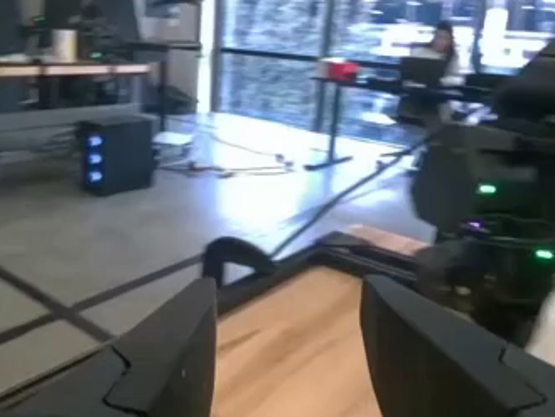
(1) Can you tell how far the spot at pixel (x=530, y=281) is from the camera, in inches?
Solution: It's roughly 16.6 in from the lens.
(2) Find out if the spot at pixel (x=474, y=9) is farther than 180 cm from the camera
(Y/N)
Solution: Y
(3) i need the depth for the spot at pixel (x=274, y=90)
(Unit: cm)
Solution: Somewhere near 532.9 cm.
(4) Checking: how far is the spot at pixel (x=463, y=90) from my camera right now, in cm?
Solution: Around 369.3 cm.
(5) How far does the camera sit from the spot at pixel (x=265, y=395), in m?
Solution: 0.459 m from the camera.
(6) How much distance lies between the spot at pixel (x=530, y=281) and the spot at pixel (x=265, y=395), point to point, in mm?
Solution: It comes to 228 mm.
